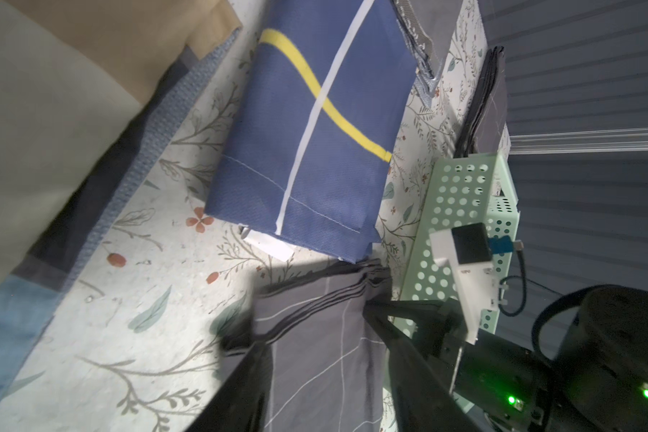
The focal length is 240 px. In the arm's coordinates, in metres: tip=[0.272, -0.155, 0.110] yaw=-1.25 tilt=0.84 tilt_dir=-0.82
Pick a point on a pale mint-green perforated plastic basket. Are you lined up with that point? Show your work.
Pale mint-green perforated plastic basket: pixel (461, 201)
Where the gripper would land, going straight down: (225, 280)
Offset right in the picture ≈ 0.283 m
Offset up in the picture ≈ 0.033 m
Picture right, in the arm's axes = (cos(yaw), sin(yaw)) = (cos(-1.25), sin(-1.25)) = (0.315, -0.949)
Picture up, in the arm's axes = (-sin(yaw), cos(yaw)) = (0.949, 0.315)
Move = offset right · picture right + offset up · picture up = 0.283 · (0.315, -0.949) + 0.033 · (0.949, 0.315) = (0.120, -0.258) m
Target = tip + move = (0.272, -0.155) + (0.120, -0.258) = (0.392, -0.413) m
Distance to move = √(0.120² + (-0.258)²) = 0.285 m
Lined up (within 0.02 m)? 0.285 ≥ 0.02, so no
